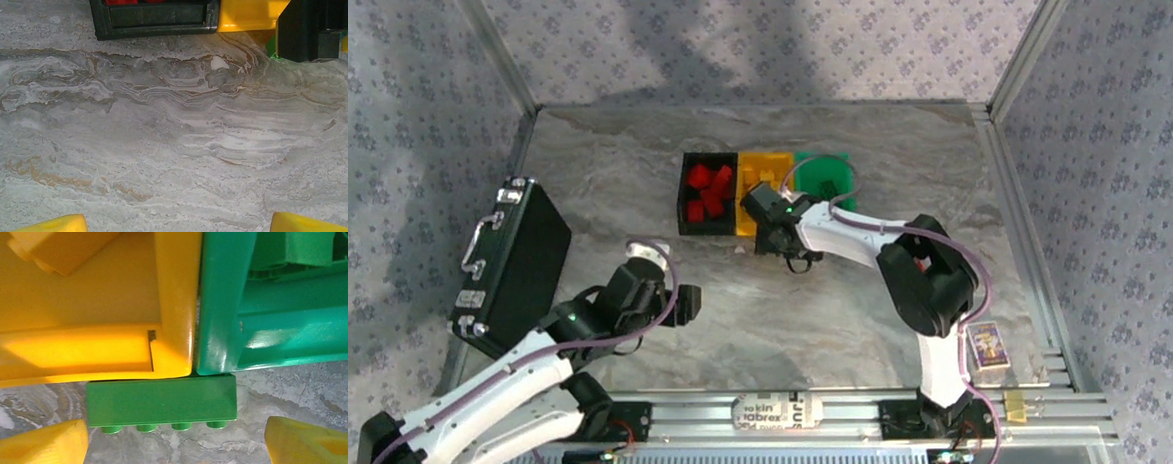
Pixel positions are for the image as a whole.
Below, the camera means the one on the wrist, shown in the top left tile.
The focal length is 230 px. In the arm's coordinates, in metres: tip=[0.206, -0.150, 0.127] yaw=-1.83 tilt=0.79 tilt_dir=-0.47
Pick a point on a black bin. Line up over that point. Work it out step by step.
Black bin: pixel (154, 20)
Spot straight below the gripper: (150, 221)
Offset right in the image ≈ -0.007 m
Offset up in the image ≈ 0.177 m
Image right, in the arm's axes = (cos(yaw), sin(yaw)) = (cos(-1.83), sin(-1.83)) = (-0.256, -0.967)
Image up, in the arm's axes = (-sin(yaw), cos(yaw)) = (0.967, -0.256)
Move = offset right × image right + offset up × image up = -0.007 × (-0.256, -0.967) + 0.177 × (0.967, -0.256) = (0.173, -0.039) m
New position = tip + move = (0.206, -0.150) + (0.173, -0.039) = (0.379, -0.189) m
Distance to move = √(0.173² + (-0.039)²) = 0.177 m
Already lined up (within 0.02 m)? 0.177 ≥ 0.02, so no
